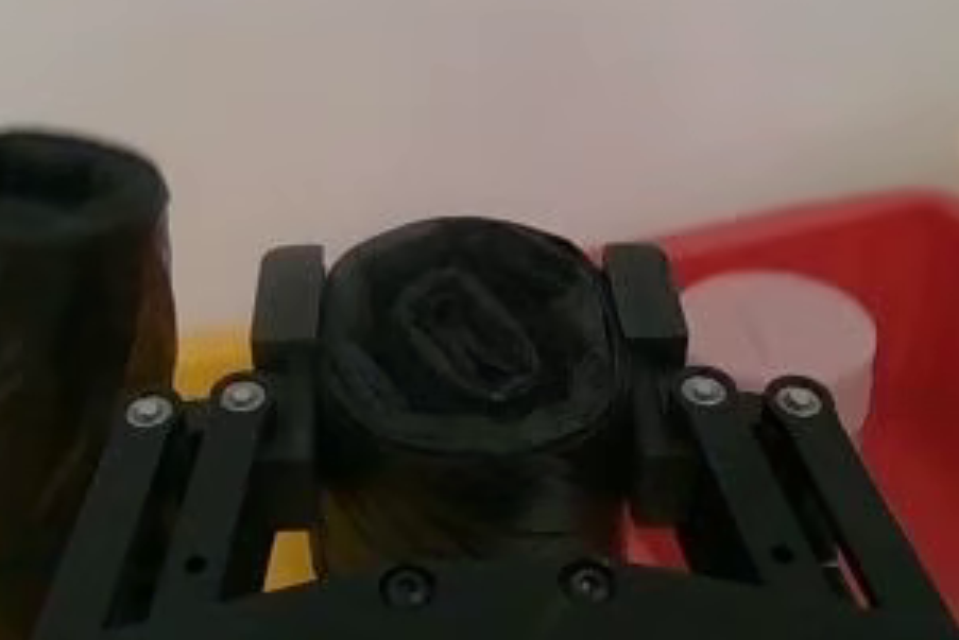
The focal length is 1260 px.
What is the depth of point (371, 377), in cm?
16.2
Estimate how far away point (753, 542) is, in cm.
14.1
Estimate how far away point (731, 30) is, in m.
0.48
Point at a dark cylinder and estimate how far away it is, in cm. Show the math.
Pixel: (469, 361)
Opposite edges: (320, 394), (622, 394)
Size in the image = 622 - 320 = 302 px
Real size ≈ 3.9 cm
Depth = focal length × real size / size in the image = 1260 × 3.9 / 302 = 16.3 cm
